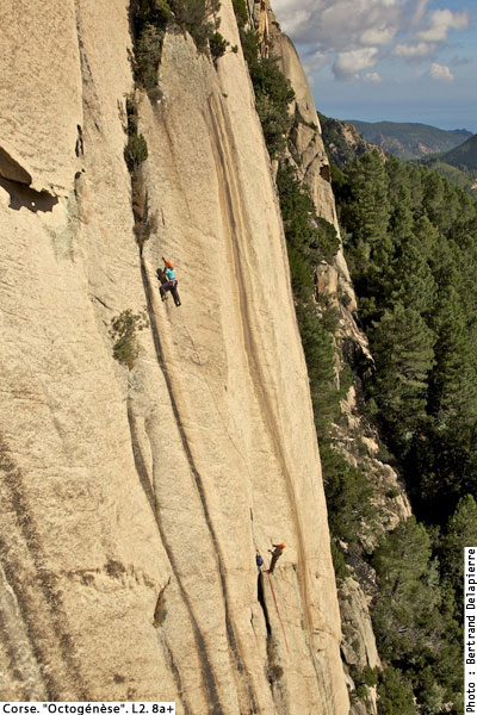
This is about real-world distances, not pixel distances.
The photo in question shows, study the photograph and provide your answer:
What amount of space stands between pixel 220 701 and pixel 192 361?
8.98 m

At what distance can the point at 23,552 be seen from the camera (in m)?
9.41

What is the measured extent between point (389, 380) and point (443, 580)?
15084 mm

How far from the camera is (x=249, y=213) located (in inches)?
758

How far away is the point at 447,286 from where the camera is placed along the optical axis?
48.4 m

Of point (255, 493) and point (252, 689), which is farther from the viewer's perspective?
point (255, 493)

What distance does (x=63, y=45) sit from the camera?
39.8 feet

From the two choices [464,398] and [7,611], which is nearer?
[7,611]

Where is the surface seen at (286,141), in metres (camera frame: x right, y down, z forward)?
(3.39, -15.19, 36.59)

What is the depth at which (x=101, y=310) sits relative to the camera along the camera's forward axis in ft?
42.7

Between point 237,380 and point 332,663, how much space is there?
11428 mm

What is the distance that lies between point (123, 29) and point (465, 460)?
36.8 metres

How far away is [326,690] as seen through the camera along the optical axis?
1847 cm

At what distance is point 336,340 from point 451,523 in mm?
14652

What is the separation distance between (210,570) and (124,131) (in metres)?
12.5

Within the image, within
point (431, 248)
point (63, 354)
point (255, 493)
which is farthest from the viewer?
point (431, 248)

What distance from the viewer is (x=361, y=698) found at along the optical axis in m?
23.0

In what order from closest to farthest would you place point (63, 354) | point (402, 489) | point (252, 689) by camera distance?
point (63, 354)
point (252, 689)
point (402, 489)

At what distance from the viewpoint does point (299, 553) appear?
1908 cm

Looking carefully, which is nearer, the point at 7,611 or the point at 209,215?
the point at 7,611

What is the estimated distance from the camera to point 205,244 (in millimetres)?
16625

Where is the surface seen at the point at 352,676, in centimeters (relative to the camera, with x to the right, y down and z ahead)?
(517, 1449, 2367)

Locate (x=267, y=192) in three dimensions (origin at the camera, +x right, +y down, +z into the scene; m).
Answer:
(1.23, -6.94, 21.89)
